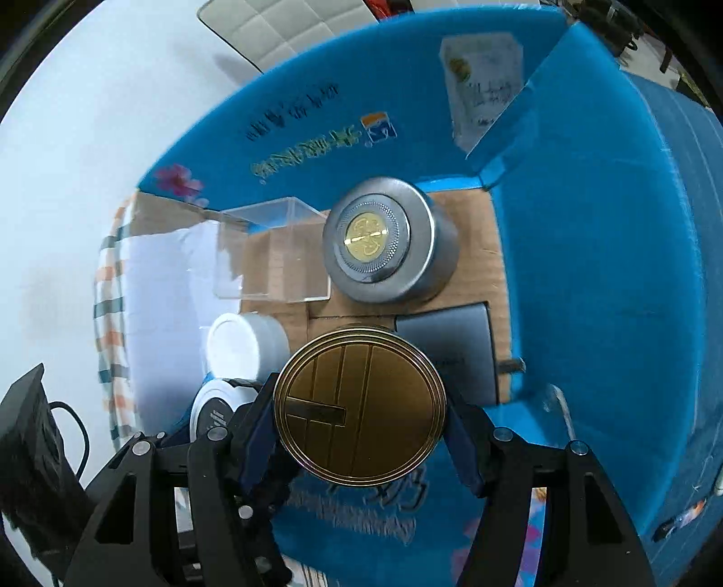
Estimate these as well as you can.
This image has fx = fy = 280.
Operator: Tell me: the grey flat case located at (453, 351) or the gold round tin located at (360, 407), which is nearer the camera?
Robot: That would be the gold round tin.
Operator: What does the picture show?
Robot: A black gripper holds a round gold-coloured tin over an open blue box containing several small containers and a dark flat case.
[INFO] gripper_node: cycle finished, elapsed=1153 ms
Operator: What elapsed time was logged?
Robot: 1153 ms
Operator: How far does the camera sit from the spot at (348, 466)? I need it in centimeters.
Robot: 9.3 centimetres, roughly.
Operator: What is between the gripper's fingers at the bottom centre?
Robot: It is a round gold-coloured tin or lid with lines on its top.
